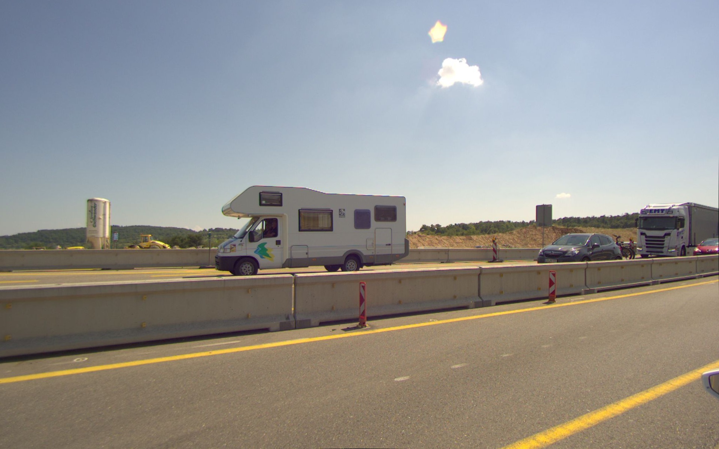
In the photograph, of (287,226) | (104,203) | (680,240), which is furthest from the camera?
(104,203)

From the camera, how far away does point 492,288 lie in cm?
803

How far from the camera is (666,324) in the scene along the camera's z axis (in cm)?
614

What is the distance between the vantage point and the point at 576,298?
334 inches

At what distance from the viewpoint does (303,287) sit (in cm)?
589

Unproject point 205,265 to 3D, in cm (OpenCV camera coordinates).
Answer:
(-665, 154, 1563)

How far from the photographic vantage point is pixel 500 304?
7.74 meters

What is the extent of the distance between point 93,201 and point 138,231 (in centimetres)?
673

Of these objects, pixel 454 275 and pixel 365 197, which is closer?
pixel 454 275

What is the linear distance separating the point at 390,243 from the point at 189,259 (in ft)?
28.8

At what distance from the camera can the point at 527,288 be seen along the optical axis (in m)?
8.59

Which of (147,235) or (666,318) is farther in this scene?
(147,235)

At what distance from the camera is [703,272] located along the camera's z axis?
14545 millimetres

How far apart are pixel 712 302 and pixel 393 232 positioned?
29.4 feet

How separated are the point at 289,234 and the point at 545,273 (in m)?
7.75

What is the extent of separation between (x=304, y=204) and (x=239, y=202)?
9.12ft

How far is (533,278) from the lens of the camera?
877 cm

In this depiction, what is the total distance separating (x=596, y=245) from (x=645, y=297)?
23.0 feet

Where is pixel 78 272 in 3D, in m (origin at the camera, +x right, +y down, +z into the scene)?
(-9.75, 1.48, 12.67)

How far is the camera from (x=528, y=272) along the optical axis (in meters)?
8.63

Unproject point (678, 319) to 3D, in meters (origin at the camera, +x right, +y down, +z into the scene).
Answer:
(5.58, 1.56, 6.51)

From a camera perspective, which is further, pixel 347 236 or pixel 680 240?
pixel 680 240

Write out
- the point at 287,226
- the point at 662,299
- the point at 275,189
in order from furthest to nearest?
1. the point at 287,226
2. the point at 275,189
3. the point at 662,299
